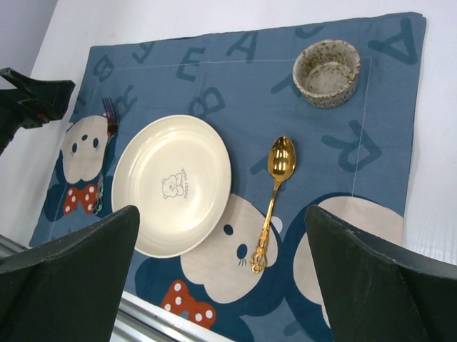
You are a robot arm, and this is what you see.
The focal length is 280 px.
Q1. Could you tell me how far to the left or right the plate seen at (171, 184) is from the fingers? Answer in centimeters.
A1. 7.8 cm to the left or so.

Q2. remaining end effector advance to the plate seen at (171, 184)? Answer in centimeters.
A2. Something like 16.9 cm.

